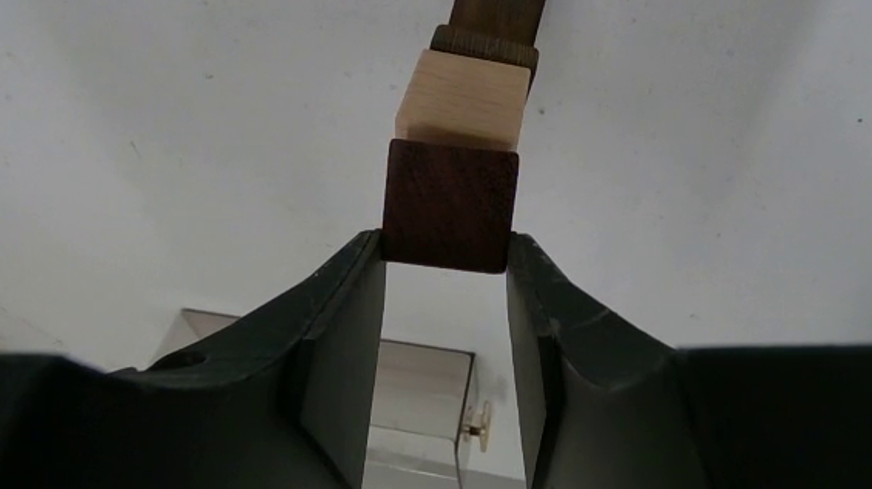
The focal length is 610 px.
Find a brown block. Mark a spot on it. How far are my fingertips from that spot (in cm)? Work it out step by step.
Where the fingertips would meet: at (443, 244), depth ≈ 14.9 cm
Brown block: at (451, 193), depth ≈ 14.0 cm
Forward = object depth − fingertip depth = 14.0 − 14.9 = -0.9 cm
Right of the fingertips ≈ 0.2 cm
Down from the fingertips ≈ -1.3 cm
Total distance = √(forward² + right² + down²) = √((-0.9)² + 0.2² + (-1.3)²) = 1.6 cm
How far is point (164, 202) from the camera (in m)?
0.345
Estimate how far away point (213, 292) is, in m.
0.414
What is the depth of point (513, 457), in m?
0.541
